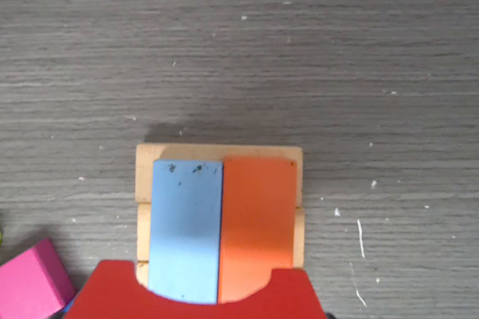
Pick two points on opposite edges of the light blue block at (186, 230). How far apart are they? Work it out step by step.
Real size ≈ 2.8 cm
Edges: (150, 229), (219, 232)
Size in the image = √((219 - 150)² + (232 - 229)²) = 69 px
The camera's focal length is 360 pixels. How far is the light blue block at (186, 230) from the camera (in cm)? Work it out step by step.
Depth = focal length · real size / size in the image = 360 · 2.8 / 69 = 14.6 cm
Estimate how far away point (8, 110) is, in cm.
17.8
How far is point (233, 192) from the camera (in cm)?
14.4
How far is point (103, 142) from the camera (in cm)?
17.5
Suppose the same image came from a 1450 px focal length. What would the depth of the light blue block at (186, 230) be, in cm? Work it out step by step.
Depth = focal length · real size / size in the image = 1450 · 2.8 / 69 = 58.8 cm
